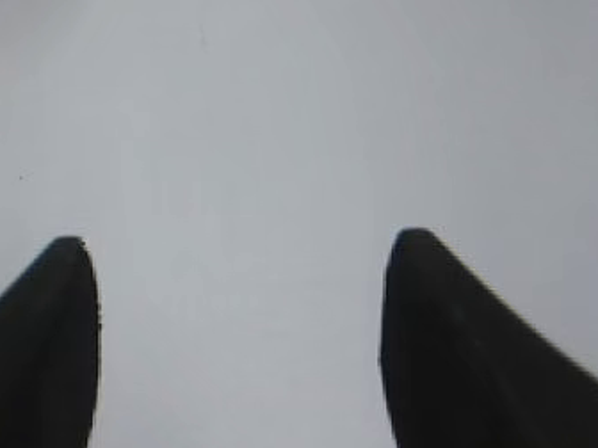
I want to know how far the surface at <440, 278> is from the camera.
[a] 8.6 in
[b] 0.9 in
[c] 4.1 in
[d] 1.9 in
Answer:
c
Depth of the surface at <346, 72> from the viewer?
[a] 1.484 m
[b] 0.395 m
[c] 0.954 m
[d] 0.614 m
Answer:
b
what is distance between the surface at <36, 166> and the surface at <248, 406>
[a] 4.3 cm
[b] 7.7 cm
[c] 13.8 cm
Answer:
c
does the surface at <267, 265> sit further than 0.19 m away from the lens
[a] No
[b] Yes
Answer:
b
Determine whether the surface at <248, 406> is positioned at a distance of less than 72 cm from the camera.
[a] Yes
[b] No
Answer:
a
